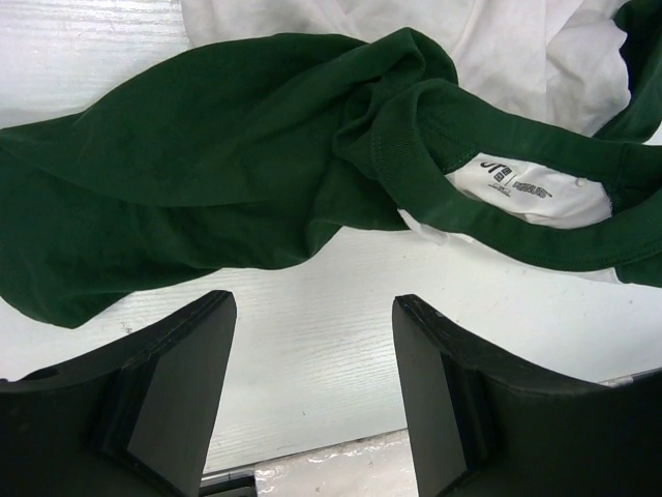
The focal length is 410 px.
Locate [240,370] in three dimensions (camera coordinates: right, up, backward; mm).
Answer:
(-66, -88, -309)

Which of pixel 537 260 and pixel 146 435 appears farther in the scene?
pixel 537 260

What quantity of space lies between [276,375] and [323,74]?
0.222 metres

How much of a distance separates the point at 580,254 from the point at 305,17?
0.665 feet

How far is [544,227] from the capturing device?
0.782 feet

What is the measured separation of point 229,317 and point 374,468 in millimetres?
306

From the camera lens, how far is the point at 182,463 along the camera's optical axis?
98 millimetres

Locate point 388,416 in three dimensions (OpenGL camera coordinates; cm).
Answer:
(5.5, -14.6, -36.4)

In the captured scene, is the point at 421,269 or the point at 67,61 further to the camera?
the point at 421,269

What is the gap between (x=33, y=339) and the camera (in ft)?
0.858

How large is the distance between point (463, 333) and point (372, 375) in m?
0.256

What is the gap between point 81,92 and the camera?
8.75 inches

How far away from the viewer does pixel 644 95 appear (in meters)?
0.268

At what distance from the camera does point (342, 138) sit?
8.10 inches

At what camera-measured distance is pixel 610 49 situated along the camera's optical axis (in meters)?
0.249

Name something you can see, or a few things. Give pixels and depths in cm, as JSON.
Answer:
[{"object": "t-shirt", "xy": [207, 155], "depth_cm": 21.6}, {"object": "counter", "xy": [61, 61], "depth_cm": 21.5}]

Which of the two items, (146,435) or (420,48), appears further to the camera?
(420,48)

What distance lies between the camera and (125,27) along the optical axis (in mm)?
217
